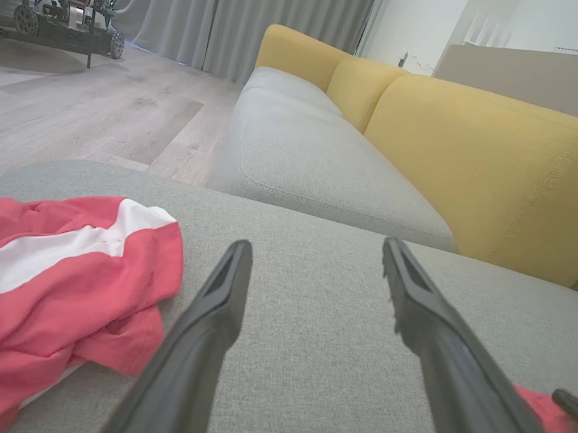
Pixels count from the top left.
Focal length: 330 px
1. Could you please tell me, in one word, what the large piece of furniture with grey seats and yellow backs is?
Sofa
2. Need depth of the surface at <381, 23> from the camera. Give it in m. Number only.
2.86
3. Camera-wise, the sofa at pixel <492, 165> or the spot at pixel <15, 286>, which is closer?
spot at pixel <15, 286>
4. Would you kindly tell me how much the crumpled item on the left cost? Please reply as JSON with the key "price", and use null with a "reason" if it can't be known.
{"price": null, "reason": "The price can't be told from the photo."}
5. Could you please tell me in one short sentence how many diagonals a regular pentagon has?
A regular pentagon has five diagonals.
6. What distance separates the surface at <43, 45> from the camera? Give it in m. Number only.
2.19
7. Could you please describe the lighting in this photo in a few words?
Bright, soft indoor light
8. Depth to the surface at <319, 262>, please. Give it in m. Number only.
0.36
